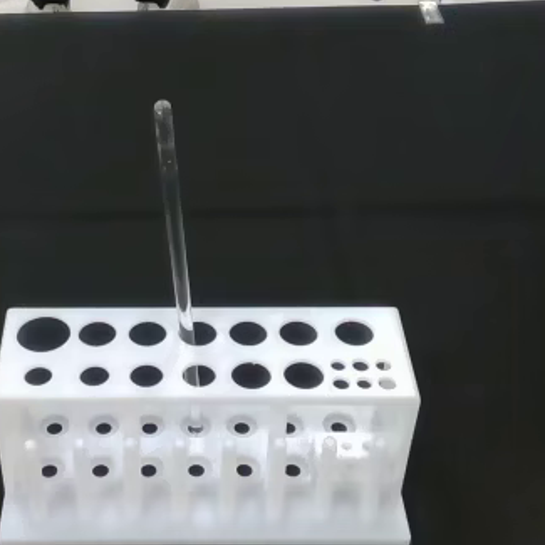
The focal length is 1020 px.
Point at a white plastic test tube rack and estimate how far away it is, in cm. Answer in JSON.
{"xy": [284, 451], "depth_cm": 56.3}
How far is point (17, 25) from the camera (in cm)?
104.3
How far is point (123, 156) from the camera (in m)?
0.86
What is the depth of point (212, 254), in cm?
76.6
